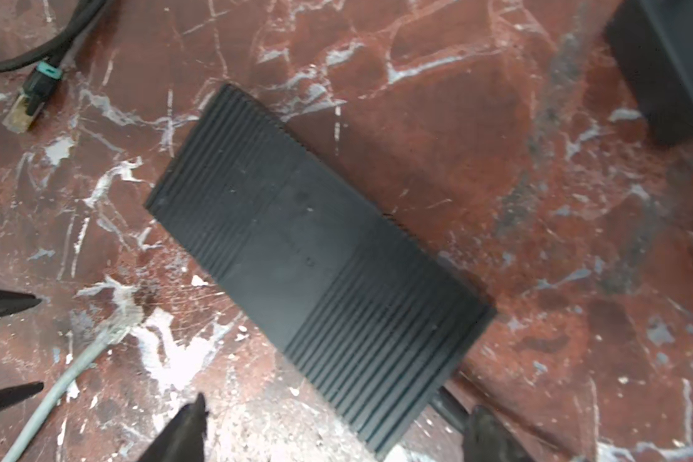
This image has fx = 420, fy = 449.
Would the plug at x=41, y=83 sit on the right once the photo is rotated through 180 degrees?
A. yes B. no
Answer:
A. yes
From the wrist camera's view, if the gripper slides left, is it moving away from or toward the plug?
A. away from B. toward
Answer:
B. toward
